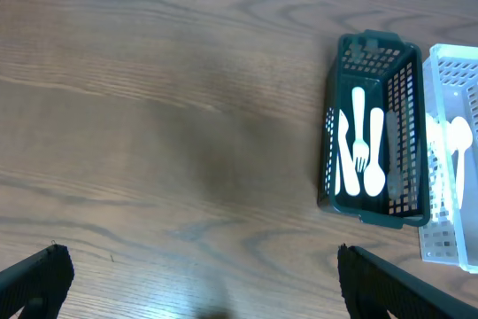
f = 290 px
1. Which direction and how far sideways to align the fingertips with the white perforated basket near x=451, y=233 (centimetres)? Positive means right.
+32.9
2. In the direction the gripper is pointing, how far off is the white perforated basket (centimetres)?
22.2
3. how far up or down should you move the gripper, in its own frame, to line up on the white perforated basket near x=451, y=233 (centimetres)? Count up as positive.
-17.8
